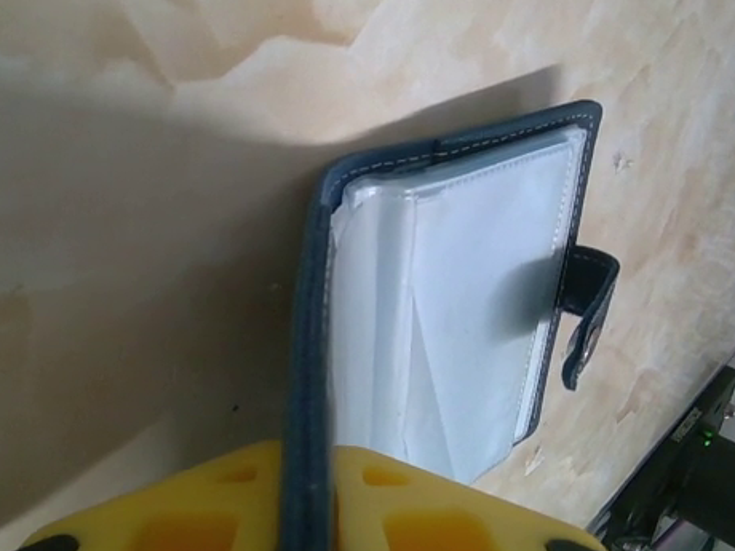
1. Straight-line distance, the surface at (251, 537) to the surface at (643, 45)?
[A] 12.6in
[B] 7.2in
B
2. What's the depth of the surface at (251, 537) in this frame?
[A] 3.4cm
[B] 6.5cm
B
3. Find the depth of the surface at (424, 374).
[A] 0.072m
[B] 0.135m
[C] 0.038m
B
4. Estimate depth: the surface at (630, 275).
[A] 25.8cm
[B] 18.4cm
A
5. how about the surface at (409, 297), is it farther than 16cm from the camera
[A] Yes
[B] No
B
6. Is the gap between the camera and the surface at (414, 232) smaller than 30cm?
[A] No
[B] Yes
B
